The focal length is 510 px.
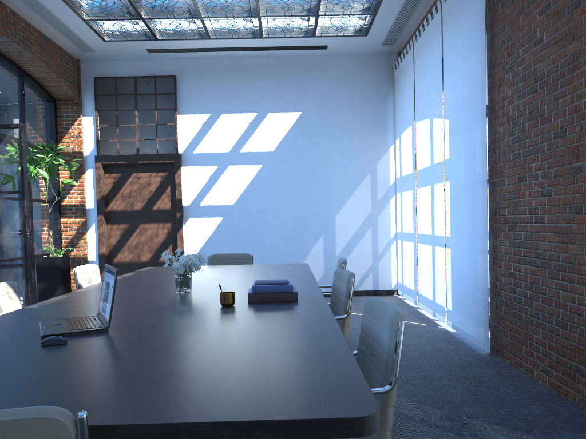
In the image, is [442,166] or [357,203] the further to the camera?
[357,203]

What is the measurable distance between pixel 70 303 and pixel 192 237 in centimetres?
529

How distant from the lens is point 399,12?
21.8 ft

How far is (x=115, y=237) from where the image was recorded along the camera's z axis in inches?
333

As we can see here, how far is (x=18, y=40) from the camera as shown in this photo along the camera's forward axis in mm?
6409

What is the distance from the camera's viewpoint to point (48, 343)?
2.03m

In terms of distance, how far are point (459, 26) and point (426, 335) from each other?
128 inches

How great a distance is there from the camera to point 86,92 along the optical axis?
8.31 meters

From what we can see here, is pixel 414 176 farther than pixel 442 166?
Yes

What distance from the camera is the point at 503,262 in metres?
4.45

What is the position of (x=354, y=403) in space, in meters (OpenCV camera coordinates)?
(0.16, 0.42, 1.31)

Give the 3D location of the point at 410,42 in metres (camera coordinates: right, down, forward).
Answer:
(1.65, -2.77, 7.12)

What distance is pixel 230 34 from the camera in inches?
290

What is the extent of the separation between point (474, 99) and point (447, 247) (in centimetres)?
170

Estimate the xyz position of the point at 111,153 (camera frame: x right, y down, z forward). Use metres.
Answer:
(-2.97, -1.41, 8.30)

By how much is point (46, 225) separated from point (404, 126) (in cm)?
578

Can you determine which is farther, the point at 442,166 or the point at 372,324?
the point at 442,166

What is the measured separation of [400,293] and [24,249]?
5.46 metres

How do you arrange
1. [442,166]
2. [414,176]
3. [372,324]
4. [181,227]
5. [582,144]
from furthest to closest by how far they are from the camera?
1. [181,227]
2. [414,176]
3. [442,166]
4. [582,144]
5. [372,324]

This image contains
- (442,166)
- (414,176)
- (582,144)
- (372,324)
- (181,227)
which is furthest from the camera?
(181,227)

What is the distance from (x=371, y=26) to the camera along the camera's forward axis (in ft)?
23.4

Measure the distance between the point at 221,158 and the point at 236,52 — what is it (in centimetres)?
169

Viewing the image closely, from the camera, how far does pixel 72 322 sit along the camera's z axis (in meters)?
2.41
